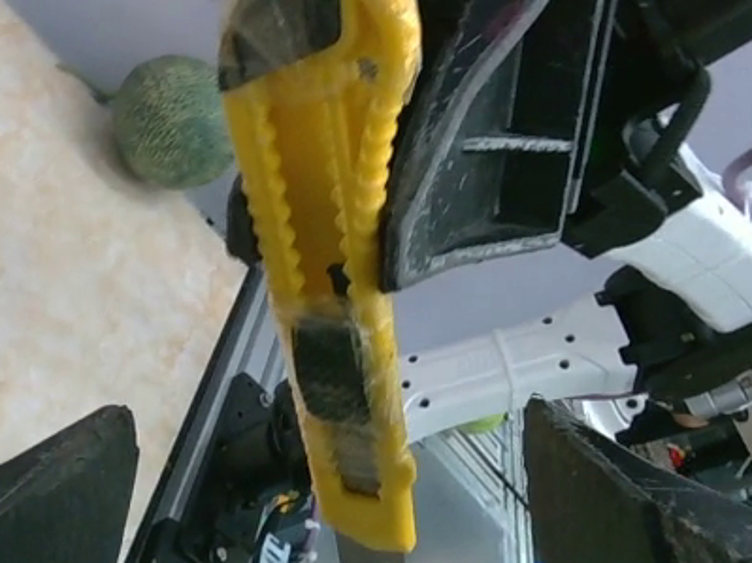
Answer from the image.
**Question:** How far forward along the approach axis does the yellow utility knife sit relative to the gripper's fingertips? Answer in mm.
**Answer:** About 19 millimeters.

